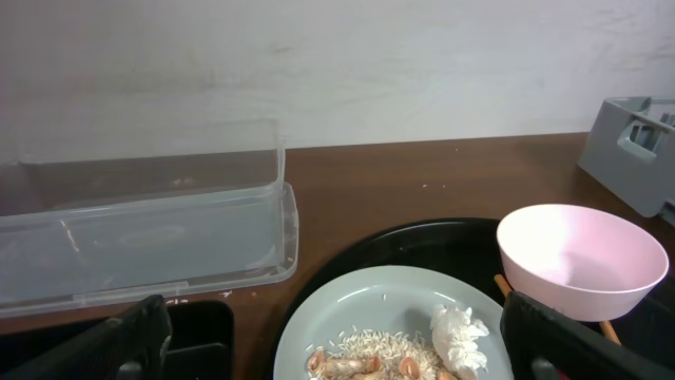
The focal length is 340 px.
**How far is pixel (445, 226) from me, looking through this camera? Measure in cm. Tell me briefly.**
The camera sees pixel (445, 226) at a depth of 37.1 cm.

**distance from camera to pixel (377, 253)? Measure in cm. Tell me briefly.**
The distance from the camera to pixel (377, 253) is 35.3 cm.

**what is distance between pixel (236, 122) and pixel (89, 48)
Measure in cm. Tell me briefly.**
Going straight from pixel (236, 122) to pixel (89, 48) covers 24.9 cm.

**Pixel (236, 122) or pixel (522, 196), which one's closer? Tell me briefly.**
Looking at pixel (522, 196) and pixel (236, 122), what sits nearer the lens is pixel (522, 196).

